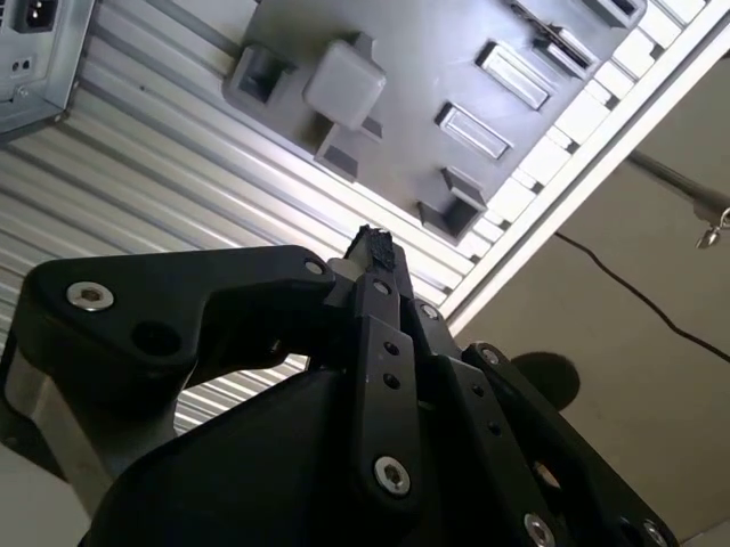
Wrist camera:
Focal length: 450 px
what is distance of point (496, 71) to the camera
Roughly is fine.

306 mm

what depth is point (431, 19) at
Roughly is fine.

296 mm

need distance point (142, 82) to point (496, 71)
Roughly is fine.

252 mm

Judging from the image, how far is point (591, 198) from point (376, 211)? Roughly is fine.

1068 mm

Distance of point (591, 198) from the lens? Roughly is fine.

1236 mm

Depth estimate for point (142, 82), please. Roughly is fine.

325 mm

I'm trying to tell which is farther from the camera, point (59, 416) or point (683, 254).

Point (683, 254)

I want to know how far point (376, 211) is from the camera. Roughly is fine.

377 mm

